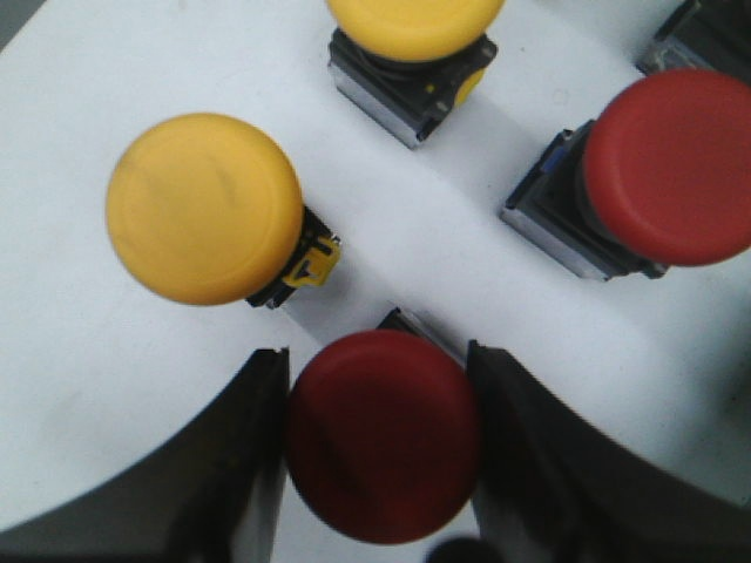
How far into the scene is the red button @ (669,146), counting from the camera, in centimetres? 11.0 centimetres
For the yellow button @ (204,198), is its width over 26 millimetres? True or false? true
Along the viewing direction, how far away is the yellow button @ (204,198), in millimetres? 111 millimetres
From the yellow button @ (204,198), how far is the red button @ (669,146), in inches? 3.5 inches
